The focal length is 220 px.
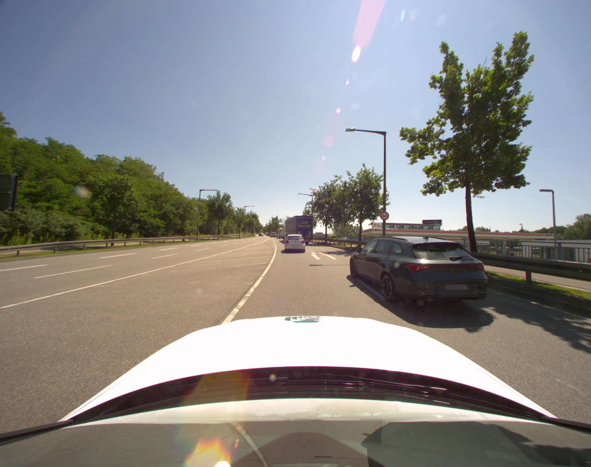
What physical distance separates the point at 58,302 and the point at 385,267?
7.38 m

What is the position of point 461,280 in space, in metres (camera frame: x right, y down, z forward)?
(2.78, 0.82, 3.80)

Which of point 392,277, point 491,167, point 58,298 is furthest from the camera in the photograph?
point 491,167

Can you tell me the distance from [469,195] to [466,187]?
310mm

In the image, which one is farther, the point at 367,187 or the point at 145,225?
the point at 145,225

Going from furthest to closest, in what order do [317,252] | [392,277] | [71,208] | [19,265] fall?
[71,208], [317,252], [19,265], [392,277]

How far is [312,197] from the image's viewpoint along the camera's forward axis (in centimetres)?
4071

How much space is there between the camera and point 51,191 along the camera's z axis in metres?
22.2

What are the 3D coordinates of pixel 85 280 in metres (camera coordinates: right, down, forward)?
(-6.98, 1.57, 7.22)

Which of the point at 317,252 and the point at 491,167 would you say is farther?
the point at 317,252

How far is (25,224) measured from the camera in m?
18.5

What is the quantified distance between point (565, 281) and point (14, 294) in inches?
602

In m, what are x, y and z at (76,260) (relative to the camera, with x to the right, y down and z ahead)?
(-13.04, 1.60, 12.91)

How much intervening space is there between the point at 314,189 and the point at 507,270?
25.4 metres

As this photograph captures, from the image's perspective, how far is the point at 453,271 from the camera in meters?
3.91

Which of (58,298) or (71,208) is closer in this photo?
(58,298)

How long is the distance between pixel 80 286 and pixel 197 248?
54.3 ft

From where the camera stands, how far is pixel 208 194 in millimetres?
43036

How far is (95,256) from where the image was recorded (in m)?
14.9

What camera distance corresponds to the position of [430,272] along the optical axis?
3.94 metres

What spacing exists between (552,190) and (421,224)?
74.8 ft

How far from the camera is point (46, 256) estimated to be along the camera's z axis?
548 inches

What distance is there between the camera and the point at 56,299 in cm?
507
